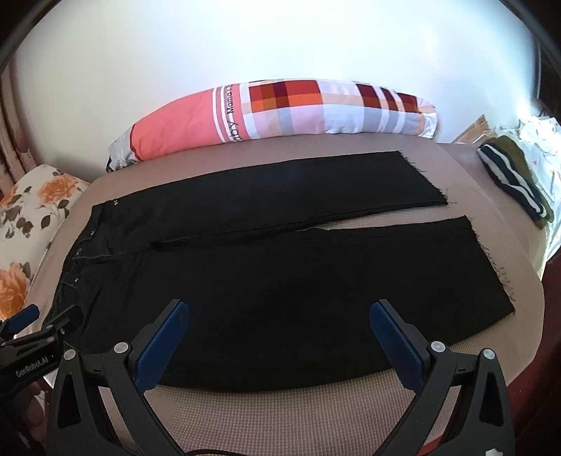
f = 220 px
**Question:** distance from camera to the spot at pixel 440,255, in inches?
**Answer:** It's 9 inches away.

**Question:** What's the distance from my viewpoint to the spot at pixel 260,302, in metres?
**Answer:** Close to 0.23 metres.

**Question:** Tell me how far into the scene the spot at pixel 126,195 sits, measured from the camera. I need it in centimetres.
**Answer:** Approximately 43 centimetres.

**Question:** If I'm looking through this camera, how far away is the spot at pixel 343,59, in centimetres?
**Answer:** Looks like 40 centimetres.

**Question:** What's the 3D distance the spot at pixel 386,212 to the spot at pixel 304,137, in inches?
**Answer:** That's roughly 12 inches.

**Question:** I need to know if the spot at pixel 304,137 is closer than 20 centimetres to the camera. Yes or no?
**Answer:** No

